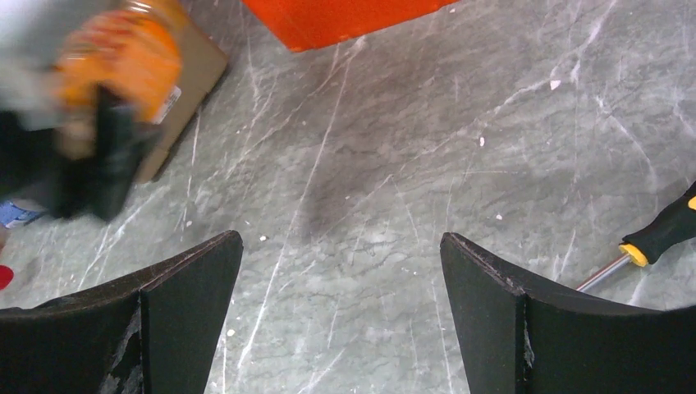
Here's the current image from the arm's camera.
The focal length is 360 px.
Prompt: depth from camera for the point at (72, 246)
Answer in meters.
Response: 0.489 m

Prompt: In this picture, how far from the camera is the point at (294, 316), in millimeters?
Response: 320 mm

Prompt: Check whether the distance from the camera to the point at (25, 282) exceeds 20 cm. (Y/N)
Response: Y

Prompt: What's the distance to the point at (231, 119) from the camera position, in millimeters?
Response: 441 mm

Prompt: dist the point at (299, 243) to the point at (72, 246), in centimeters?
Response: 37.1 cm

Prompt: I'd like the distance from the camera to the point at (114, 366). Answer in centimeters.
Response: 7.1 cm

